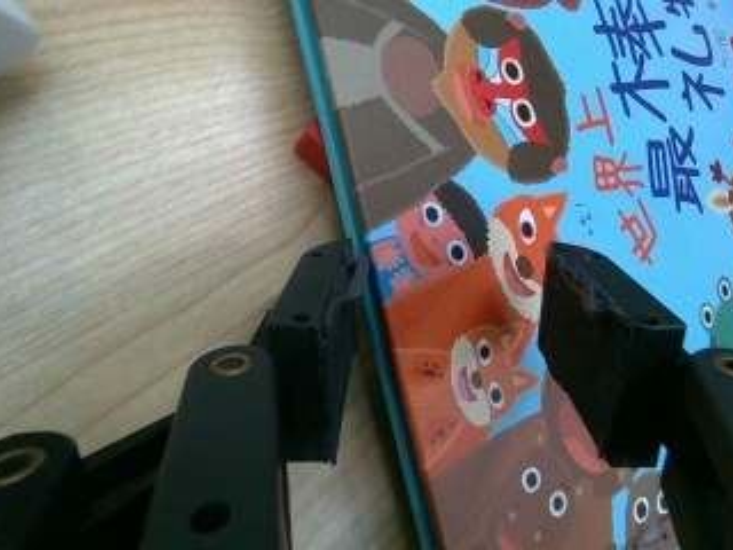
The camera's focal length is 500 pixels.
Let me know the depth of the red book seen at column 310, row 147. Approximately 11cm.
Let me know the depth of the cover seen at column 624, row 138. Approximately 14cm.
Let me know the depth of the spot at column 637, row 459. Approximately 8cm.
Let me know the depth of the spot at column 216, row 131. Approximately 11cm.
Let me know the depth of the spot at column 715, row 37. Approximately 18cm.
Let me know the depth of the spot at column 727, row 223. Approximately 16cm.
